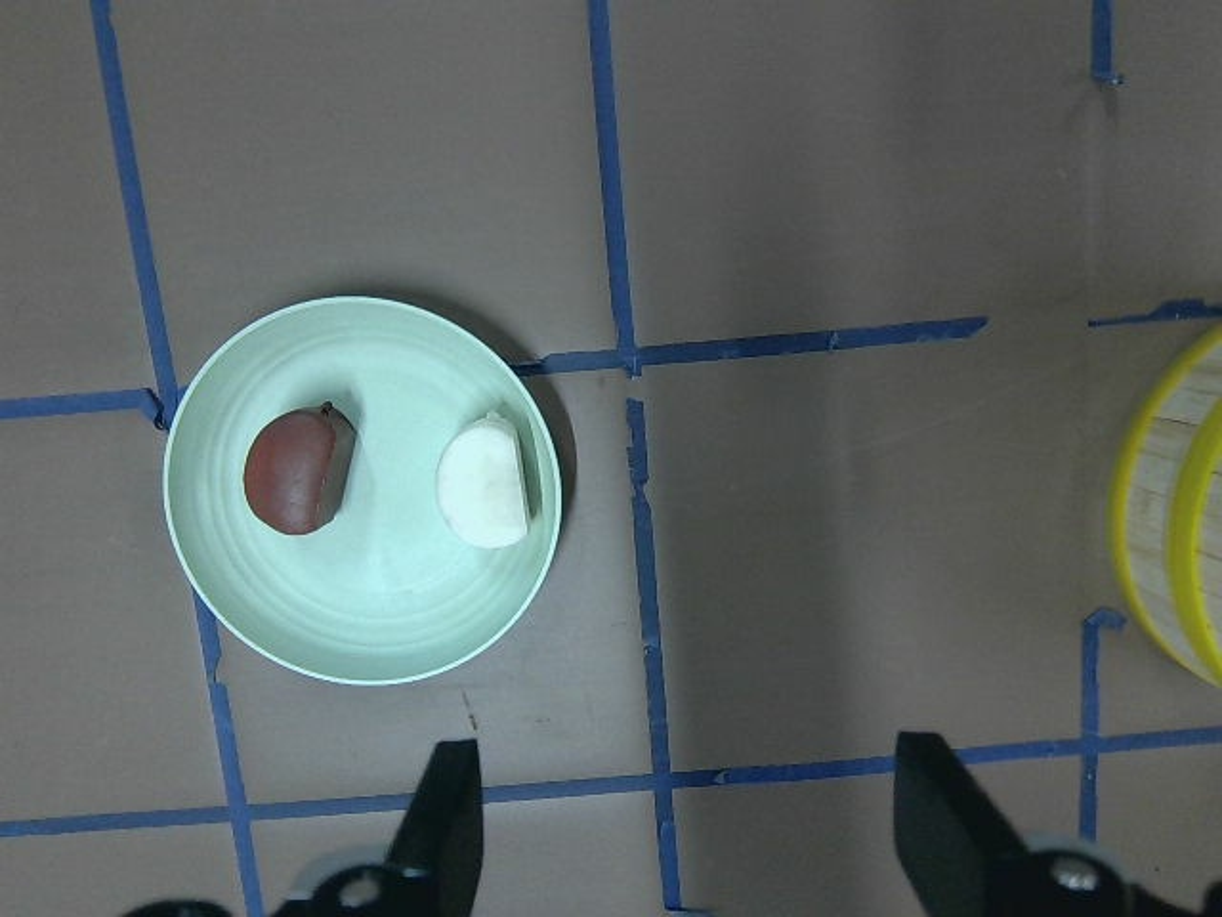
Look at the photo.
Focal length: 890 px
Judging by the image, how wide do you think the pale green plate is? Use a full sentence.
For the pale green plate, the width is 19.8 centimeters.
